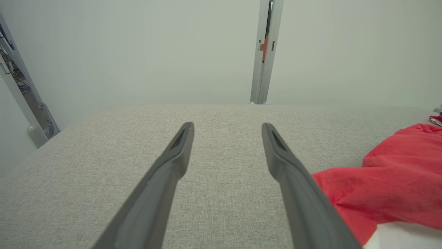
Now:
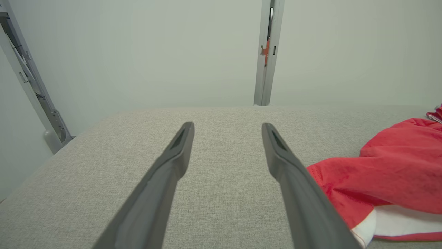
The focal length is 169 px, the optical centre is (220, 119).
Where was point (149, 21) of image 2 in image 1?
[140, 11]
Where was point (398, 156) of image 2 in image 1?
[407, 169]
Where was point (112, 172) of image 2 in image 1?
[88, 177]
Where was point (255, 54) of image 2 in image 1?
[252, 50]
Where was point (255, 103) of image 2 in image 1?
[251, 100]
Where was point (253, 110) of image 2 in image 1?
[248, 109]
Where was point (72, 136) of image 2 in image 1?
[59, 131]
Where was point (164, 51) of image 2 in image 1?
[157, 43]
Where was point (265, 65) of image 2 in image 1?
[263, 61]
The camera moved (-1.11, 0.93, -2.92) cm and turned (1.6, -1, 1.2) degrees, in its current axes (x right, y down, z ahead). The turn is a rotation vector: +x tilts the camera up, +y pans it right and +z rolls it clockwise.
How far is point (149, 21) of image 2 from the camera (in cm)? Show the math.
In image 1: (140, 11)
Lens distortion: small
With the camera's turn undone = (140, 11) rotated by (-1.6, 1, -1.2) degrees = (143, 20)
Parallax in x = 143 − 149 = -6 px, too small to triangulate
Estimated depth ≈ 63.9 cm
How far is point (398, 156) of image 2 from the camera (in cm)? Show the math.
In image 1: (407, 169)
Lens distortion: too large to triangulate
Estimated depth ≈ 19.5 cm
